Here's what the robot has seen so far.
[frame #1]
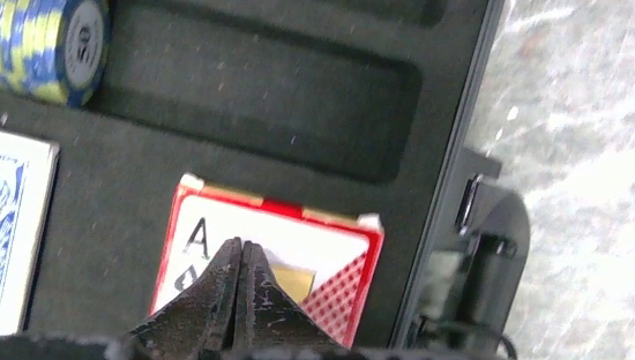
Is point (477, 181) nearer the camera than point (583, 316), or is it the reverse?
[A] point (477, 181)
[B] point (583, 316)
A
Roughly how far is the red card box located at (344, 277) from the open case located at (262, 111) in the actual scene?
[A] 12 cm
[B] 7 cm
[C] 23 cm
B
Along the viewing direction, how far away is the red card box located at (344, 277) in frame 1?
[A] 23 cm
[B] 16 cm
B
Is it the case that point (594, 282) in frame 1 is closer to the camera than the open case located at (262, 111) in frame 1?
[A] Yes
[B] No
B
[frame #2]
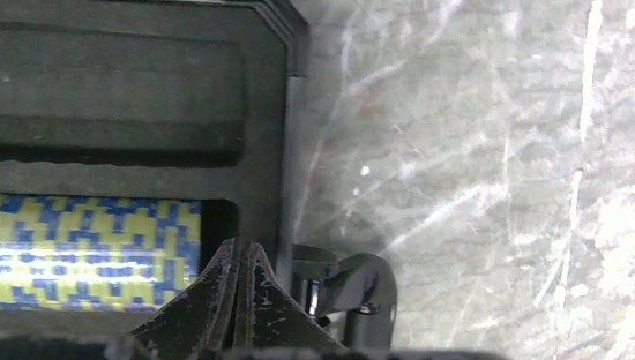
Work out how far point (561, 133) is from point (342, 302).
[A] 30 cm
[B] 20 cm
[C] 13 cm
C
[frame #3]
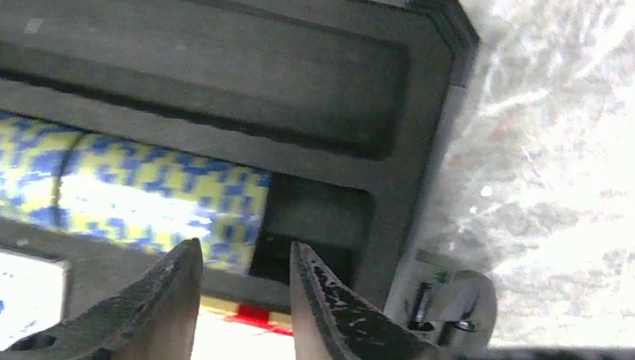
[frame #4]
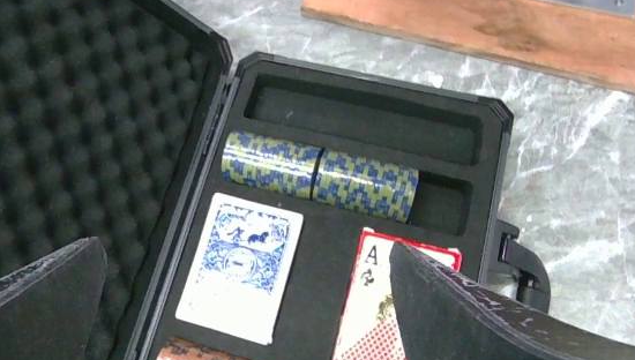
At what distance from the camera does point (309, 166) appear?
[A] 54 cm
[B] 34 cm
B
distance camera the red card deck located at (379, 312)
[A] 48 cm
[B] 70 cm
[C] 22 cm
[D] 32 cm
D
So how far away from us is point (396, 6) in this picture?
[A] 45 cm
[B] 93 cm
A
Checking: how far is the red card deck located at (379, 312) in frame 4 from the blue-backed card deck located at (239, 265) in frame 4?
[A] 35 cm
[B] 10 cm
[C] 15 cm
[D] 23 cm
B
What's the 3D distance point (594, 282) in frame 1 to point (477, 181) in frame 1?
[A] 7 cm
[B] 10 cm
B
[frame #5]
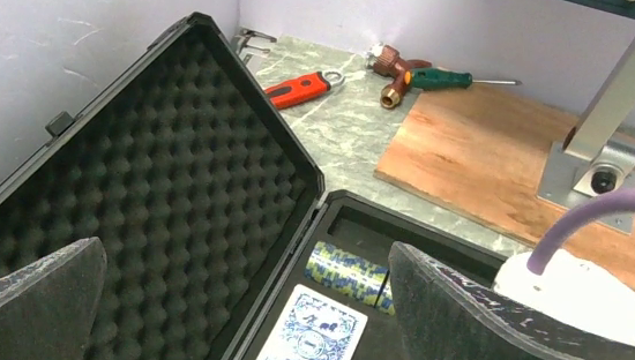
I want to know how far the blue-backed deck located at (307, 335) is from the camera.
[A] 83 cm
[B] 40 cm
B
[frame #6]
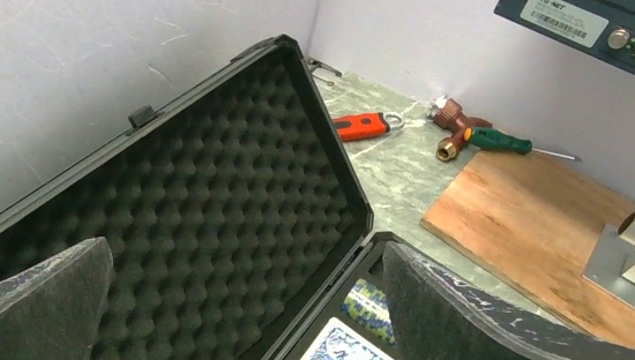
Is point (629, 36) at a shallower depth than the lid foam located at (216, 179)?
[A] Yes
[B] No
A
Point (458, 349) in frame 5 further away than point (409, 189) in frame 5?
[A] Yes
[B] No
B
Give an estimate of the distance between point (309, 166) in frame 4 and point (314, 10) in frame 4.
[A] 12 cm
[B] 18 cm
B
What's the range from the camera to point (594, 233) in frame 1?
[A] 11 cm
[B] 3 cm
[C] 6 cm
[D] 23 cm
D
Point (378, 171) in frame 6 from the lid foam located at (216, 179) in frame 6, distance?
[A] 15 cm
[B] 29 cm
B
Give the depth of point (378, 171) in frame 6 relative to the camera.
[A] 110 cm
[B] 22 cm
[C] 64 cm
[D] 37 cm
C
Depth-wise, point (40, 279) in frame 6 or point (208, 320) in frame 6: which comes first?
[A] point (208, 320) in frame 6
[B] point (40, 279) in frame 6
B
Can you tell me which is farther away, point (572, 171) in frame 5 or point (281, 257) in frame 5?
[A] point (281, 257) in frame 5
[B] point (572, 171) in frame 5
B
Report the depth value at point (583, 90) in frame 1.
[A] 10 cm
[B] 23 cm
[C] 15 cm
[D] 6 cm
B
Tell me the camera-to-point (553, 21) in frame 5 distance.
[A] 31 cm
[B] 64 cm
B
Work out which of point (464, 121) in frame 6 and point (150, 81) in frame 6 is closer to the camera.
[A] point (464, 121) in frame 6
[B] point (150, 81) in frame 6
B
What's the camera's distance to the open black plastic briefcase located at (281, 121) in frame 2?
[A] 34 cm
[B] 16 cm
B
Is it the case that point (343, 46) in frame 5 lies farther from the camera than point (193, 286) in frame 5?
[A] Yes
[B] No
A
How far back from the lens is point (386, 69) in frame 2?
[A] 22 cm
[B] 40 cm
A
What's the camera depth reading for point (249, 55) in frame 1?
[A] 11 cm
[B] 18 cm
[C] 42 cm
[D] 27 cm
B
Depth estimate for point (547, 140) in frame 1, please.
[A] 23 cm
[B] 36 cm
A
